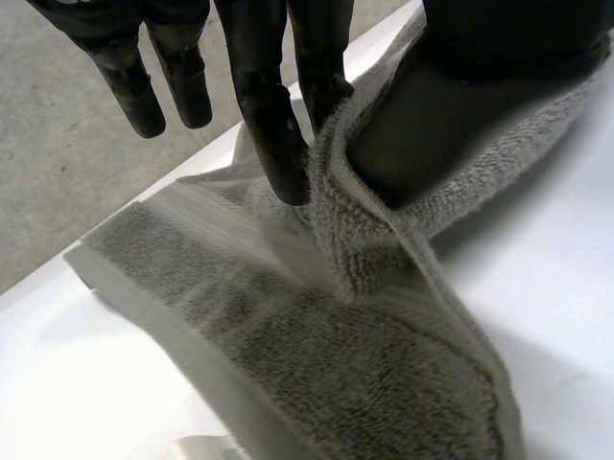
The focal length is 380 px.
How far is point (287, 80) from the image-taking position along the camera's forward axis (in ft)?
2.469

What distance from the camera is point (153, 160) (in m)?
0.657

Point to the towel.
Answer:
(373, 250)

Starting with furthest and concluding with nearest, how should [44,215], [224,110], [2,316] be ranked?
1. [224,110]
2. [44,215]
3. [2,316]

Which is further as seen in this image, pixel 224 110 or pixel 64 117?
pixel 224 110

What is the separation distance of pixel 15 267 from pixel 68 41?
35.7 centimetres

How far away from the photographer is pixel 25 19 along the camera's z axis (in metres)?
0.529

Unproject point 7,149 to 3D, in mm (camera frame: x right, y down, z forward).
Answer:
(-443, -123, 550)

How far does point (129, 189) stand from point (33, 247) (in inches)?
6.75

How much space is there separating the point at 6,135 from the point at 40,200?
0.102 metres

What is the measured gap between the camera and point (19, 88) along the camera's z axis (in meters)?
0.542

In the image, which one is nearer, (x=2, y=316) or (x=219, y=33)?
(x=2, y=316)

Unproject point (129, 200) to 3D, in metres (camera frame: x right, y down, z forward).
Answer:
(-0.310, -0.056, 0.649)

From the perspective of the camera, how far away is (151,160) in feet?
2.147

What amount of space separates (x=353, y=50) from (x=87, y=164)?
53.5 centimetres

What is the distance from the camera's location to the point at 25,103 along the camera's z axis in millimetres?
549

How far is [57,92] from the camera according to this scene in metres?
0.565

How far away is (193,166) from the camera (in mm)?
638
